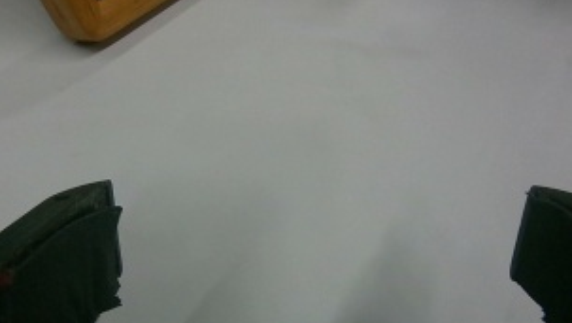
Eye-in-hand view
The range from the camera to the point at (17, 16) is 19.9 centimetres.
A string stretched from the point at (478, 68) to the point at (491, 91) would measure 1.8 centimetres.
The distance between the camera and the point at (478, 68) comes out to 22.6 centimetres.
